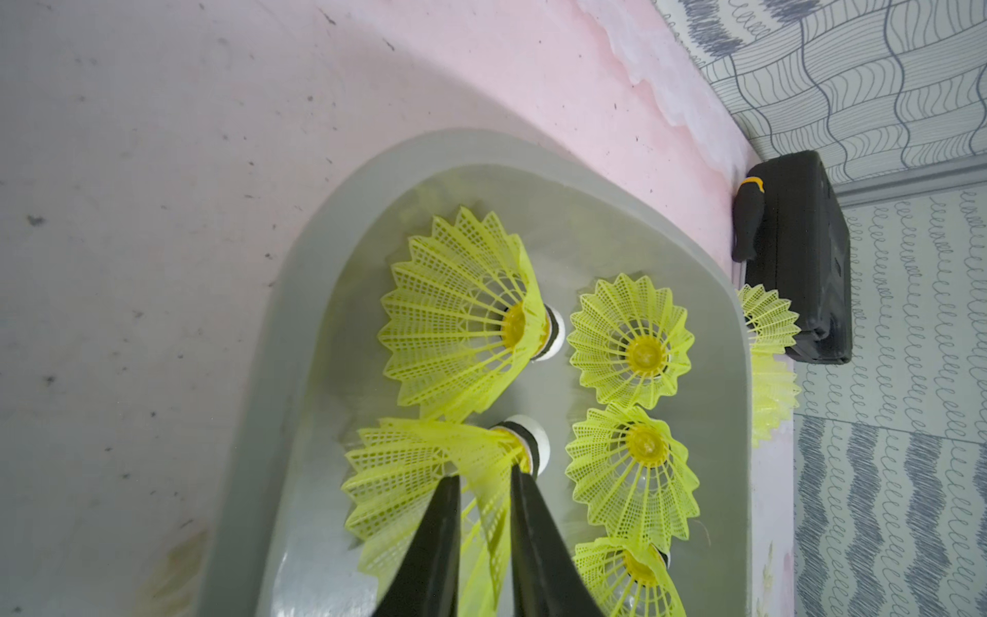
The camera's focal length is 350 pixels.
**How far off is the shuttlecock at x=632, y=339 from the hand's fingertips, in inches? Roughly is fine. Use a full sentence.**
Measured from the fingertips, the shuttlecock at x=632, y=339 is 5 in away.

